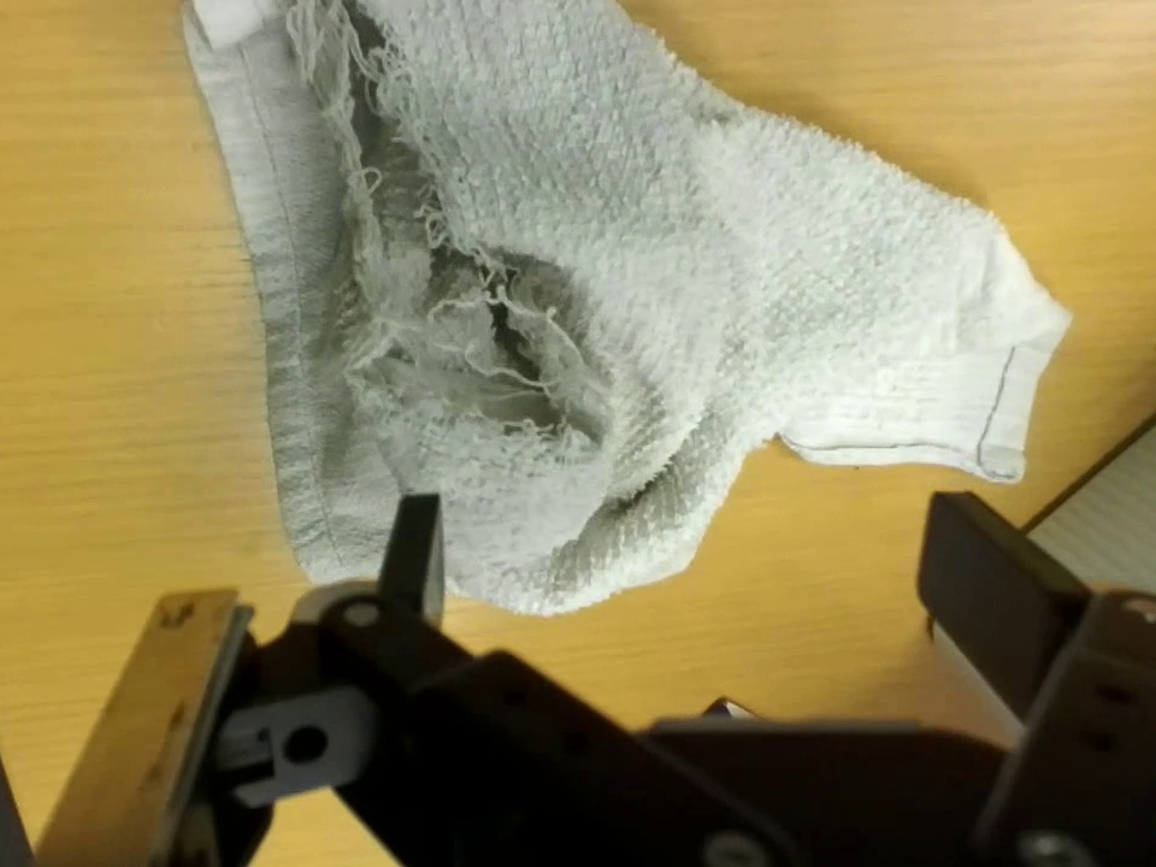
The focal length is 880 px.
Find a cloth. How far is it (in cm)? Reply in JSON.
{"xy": [608, 281], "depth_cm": 22.9}
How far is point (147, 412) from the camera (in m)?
0.293
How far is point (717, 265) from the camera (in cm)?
23.8
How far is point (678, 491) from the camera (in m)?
0.259
